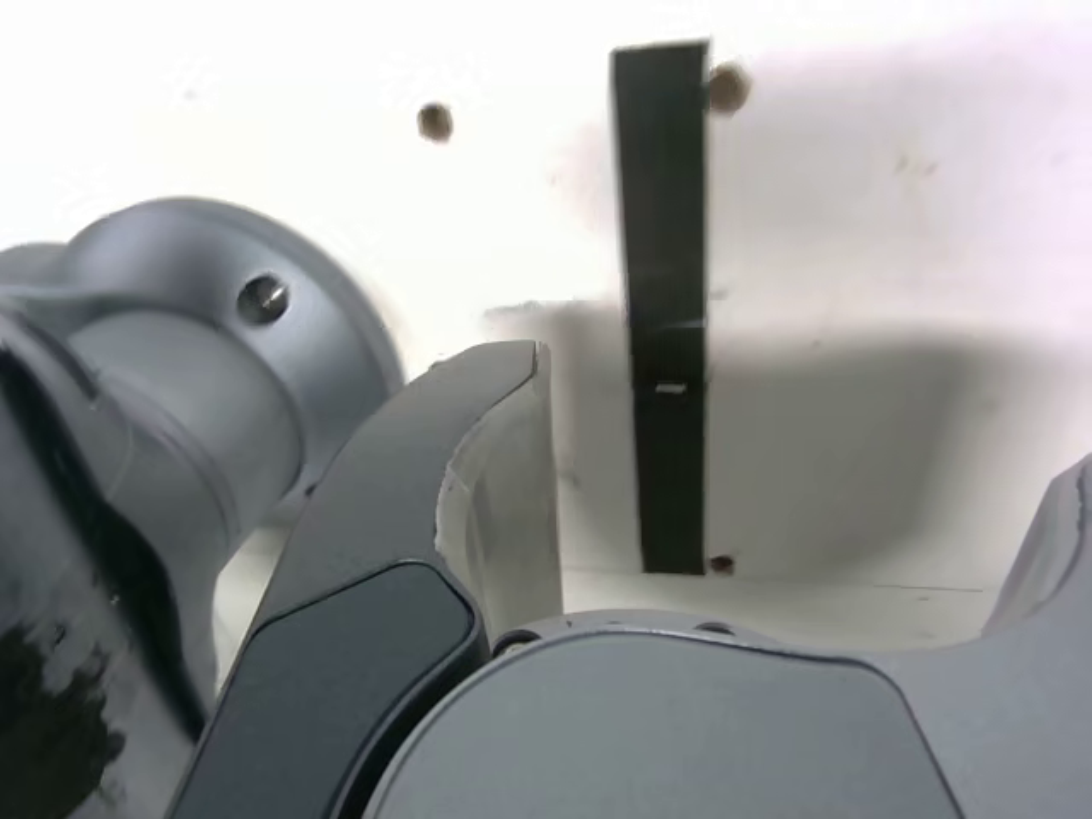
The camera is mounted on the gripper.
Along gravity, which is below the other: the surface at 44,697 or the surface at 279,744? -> the surface at 44,697
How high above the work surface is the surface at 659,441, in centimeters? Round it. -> approximately 0 cm
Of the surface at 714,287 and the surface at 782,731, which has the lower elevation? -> the surface at 714,287
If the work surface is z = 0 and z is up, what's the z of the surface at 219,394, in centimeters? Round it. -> approximately 4 cm
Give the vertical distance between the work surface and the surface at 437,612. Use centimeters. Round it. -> approximately 11 cm
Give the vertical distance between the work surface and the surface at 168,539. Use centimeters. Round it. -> approximately 7 cm
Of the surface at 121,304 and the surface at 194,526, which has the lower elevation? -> the surface at 121,304
